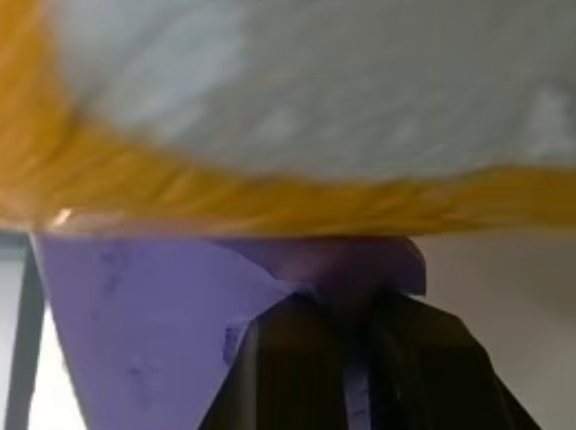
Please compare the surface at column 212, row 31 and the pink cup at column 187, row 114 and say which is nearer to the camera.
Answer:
No pink cup visible.
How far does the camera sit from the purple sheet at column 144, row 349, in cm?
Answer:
About 12.6 centimetres.
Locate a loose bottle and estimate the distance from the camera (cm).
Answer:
Not in this picture.
